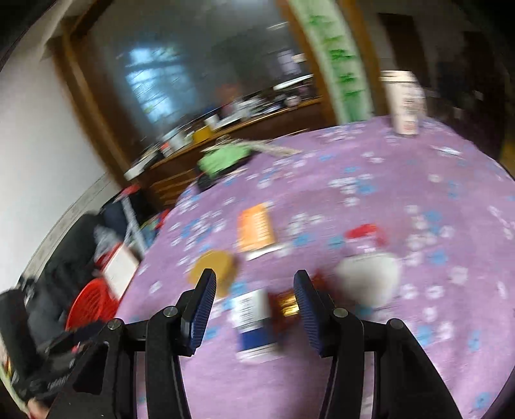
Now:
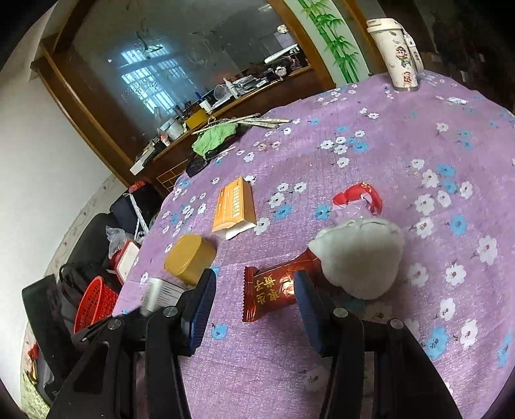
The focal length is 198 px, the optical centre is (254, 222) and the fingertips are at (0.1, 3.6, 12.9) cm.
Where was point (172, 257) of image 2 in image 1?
[196, 271]
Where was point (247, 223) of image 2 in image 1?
[270, 246]
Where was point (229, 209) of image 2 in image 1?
[255, 232]
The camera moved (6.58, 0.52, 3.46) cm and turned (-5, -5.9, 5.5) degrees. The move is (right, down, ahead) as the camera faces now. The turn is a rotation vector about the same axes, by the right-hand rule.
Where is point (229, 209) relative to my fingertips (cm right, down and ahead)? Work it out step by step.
In image 1: (255, 232)
Lens distortion: small
Corrected for the turn = (255, 232) rotated by (5, 5.9, -5.5) degrees = (276, 214)
Disparity in x = 276 - 229 = 47 px
Pixels from centre = 276 - 254 = 22 px
Depth = (focal length * move right - pixels from centre * move ahead) / disparity = (198 * 6.58 - 22 * 3.46) / 47 = (1302.84 - 76.12) / 47 = 1226.72 / 47 = 26.1 cm
Right of the camera = (x - centre x) * depth / focal length = (229 - 254) * 26.1 / 198 = -3.3 cm
Down from the camera = (y - centre y) * depth / focal length = (209 - 222) * 26.1 / 198 = -1.7 cm
Offset = (right, down, depth) - fingertips = (-3.3, -1.7, 26.1) - (0.1, 3.6, 12.9) = (-3.4, -5.3, 13.2) cm
If I closed now, would that point be between the fingertips? no
